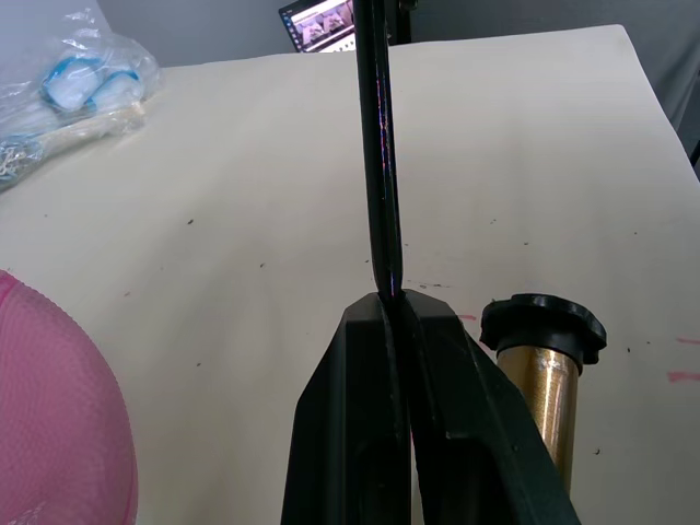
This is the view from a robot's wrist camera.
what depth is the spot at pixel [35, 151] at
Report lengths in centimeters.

47.7 centimeters

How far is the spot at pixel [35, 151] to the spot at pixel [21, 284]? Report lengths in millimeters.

441 millimeters

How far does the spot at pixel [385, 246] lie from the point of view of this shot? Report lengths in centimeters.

9.4 centimeters

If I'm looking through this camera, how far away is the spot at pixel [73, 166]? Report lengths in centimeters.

46.7 centimeters

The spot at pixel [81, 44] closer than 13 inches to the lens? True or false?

false

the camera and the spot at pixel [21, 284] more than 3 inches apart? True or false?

true

